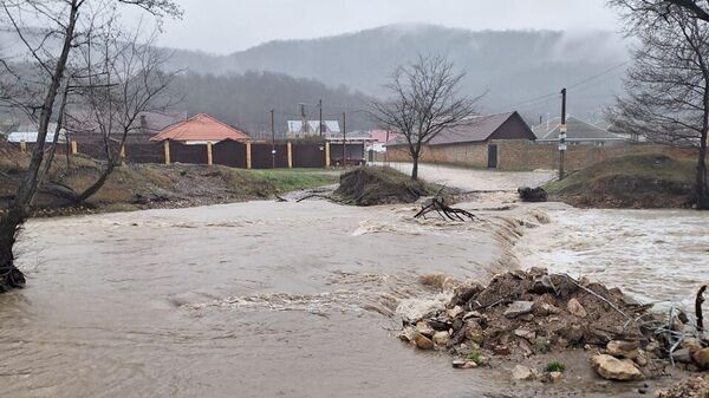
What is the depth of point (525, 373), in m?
5.535
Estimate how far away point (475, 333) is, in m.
6.531
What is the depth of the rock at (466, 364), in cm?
587.5
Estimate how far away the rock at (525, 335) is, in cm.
638.9
